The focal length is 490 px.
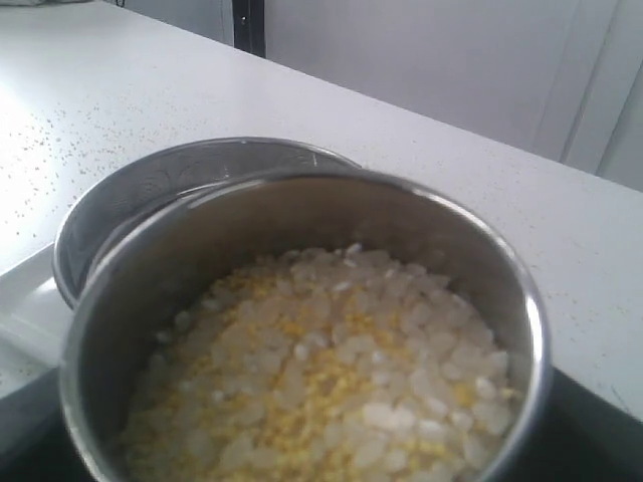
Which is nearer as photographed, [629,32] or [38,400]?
[38,400]

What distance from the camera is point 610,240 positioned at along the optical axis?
41.7cm

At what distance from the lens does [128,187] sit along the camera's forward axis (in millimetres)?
361

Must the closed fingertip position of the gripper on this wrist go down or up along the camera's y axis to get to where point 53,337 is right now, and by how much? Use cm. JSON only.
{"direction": "down", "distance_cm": 3.8}

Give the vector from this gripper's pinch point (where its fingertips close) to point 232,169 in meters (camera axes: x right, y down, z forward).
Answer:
(-0.071, -0.074, 0.284)

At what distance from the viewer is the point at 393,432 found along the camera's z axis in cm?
7.1

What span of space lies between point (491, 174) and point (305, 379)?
1.512 ft

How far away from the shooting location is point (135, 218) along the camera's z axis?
37.1cm

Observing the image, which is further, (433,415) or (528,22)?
(528,22)

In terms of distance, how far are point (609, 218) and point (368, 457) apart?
0.457 metres

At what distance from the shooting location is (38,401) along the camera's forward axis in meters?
0.068

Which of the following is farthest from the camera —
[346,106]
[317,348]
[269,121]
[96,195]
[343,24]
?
[343,24]

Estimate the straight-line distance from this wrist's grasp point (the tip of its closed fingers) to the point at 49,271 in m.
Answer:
0.292

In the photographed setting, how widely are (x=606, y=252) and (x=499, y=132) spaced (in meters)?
0.707

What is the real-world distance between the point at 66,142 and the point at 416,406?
1.680 feet

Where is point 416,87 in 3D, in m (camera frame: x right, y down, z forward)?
(0.219, -0.301, 1.131)

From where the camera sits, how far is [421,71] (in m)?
1.105

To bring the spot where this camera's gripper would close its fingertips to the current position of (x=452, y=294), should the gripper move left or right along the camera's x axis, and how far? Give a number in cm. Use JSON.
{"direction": "right", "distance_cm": 2.7}

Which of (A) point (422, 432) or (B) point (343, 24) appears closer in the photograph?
(A) point (422, 432)

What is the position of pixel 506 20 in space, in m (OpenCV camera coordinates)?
(0.353, -0.377, 0.944)

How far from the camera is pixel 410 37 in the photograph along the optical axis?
42.64 inches

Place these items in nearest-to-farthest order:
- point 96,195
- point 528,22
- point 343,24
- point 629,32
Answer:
point 96,195 → point 629,32 → point 528,22 → point 343,24

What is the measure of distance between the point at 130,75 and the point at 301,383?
0.670 meters

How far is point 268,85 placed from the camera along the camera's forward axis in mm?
671

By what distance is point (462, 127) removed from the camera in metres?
1.107

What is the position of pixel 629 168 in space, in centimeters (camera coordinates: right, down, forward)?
(57.4, -9.7, 92.8)

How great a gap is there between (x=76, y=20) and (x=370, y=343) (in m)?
0.971
